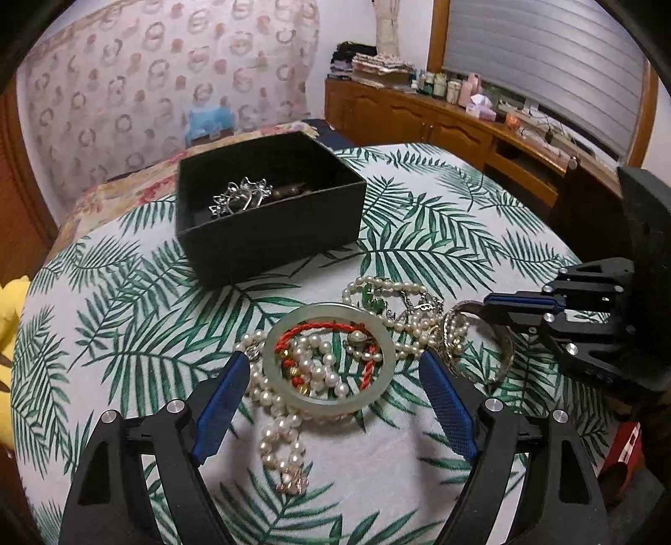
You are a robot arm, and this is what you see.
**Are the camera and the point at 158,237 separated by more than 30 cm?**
Nope.

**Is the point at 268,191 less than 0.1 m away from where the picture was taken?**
Nope.

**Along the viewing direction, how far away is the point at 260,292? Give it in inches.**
6.9 in.

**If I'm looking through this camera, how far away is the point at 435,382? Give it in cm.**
9.3 cm.

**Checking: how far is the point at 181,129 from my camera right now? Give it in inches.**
54.8 in.

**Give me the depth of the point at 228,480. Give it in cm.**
9.8 cm.

